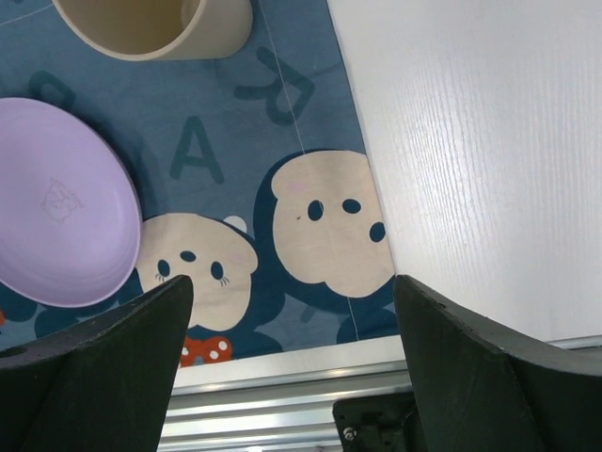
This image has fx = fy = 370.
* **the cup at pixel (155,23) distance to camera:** 252 millimetres.
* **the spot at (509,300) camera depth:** 332 millimetres.
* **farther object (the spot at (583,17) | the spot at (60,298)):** The spot at (60,298).
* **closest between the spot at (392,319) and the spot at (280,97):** The spot at (280,97).
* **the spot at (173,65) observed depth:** 305 millimetres.
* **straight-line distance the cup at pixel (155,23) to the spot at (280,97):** 103 millimetres.
